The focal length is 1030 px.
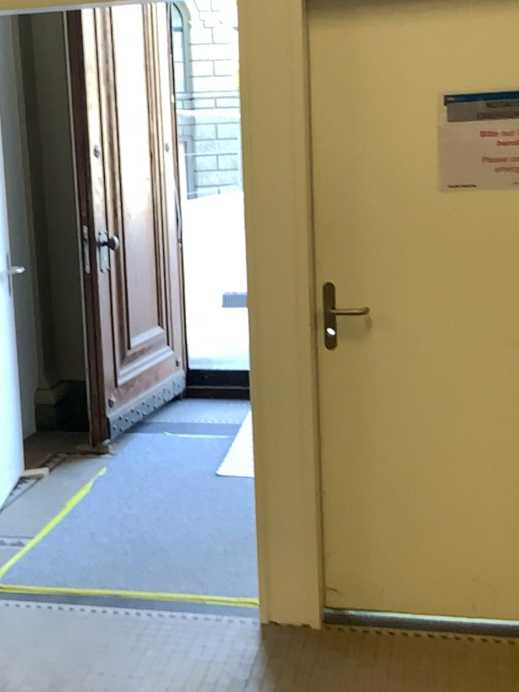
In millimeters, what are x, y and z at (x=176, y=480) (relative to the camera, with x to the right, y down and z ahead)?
(-381, 623, 4794)

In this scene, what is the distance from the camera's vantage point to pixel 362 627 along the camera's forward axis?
3409 mm

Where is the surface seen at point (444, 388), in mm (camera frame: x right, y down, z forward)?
(575, 132, 3274)

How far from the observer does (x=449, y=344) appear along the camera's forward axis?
3.24 metres

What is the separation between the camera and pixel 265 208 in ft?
10.4

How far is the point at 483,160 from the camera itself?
3.11m

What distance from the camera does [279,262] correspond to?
10.4 ft

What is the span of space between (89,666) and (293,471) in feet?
2.81

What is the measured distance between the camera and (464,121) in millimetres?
3095

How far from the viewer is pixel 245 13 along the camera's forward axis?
10.0 feet

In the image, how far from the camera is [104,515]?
4395 mm

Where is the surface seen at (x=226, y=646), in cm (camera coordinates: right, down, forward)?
(-11, 93, 326)

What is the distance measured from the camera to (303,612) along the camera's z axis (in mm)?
3410
